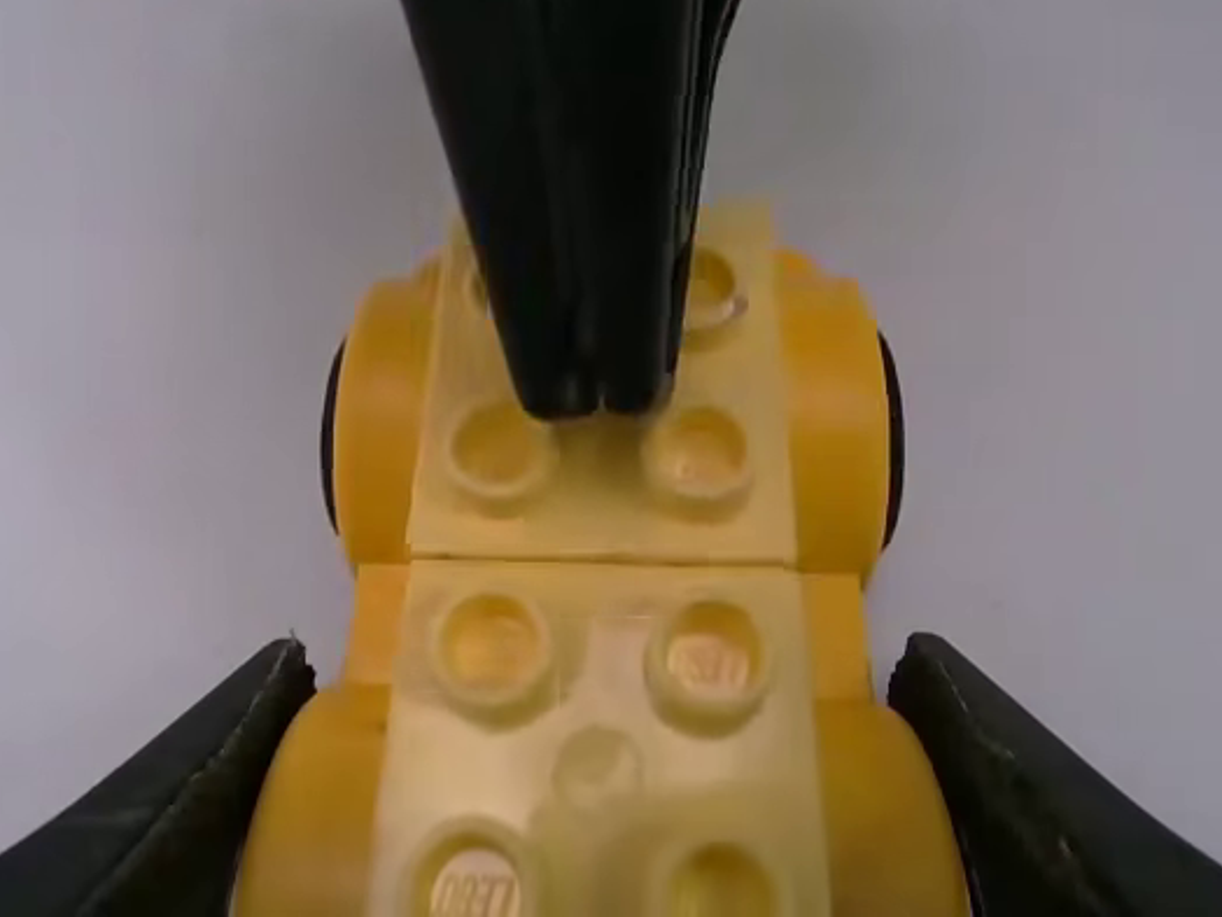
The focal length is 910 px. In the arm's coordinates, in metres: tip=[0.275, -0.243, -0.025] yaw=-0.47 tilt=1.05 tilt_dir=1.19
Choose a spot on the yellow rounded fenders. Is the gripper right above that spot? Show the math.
Yellow rounded fenders: at (315, 815)
Going straight down, the gripper lands at: (584, 696)
Error right in the image ≈ -0.016 m
Error up in the image ≈ -0.014 m
Image right, in the arm's axes = (cos(yaw), sin(yaw)) = (cos(-0.47), sin(-0.47)) = (0.892, -0.453)
Image up, in the arm's axes = (-sin(yaw), cos(yaw)) = (0.453, 0.892)
Move = error right · image right + error up · image up = -0.016 · (0.892, -0.453) + (-0.014) · (0.453, 0.892) = (-0.021, -0.005) m
Goal = tip + move = (0.275, -0.243) + (-0.021, -0.005) = (0.254, -0.248) m
Distance to move = √((-0.021)² + (-0.005)²) = 0.022 m
Lined up (within 0.02 m)? 0.022 ≥ 0.02, so no
